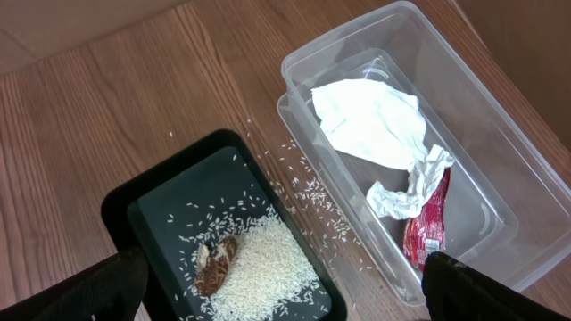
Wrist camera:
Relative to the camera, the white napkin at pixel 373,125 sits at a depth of 391 millimeters.
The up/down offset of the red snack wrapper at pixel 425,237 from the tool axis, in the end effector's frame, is 161 millimeters down.
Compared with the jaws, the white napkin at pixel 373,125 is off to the right.
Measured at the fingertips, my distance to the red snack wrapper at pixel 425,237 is 305 millimeters.
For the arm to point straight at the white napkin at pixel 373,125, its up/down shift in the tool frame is 56 millimeters down.
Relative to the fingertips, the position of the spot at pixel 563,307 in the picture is lower.
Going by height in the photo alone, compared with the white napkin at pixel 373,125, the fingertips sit lower.
